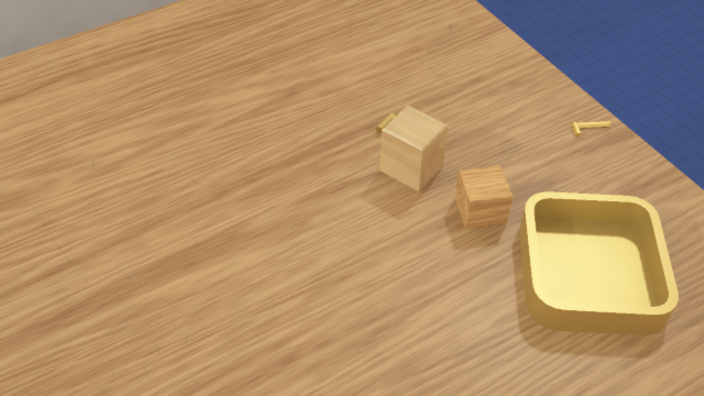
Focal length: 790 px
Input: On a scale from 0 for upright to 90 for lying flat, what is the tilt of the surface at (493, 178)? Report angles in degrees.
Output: 90
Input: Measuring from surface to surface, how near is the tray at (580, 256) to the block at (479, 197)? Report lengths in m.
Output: 0.011
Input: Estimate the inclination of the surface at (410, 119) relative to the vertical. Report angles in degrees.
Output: 90
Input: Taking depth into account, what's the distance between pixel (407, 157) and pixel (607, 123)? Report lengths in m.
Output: 0.206
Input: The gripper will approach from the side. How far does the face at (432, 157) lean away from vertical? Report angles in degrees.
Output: 0
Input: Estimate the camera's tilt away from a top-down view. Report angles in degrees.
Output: 41
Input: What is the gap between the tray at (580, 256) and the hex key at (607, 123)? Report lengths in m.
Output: 0.096
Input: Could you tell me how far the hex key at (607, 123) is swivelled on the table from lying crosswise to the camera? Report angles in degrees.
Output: 5
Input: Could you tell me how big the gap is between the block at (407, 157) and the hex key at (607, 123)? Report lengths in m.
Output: 0.130
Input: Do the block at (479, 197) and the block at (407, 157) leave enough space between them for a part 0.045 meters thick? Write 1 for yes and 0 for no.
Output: 0
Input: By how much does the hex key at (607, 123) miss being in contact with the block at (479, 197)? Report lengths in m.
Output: 0.107
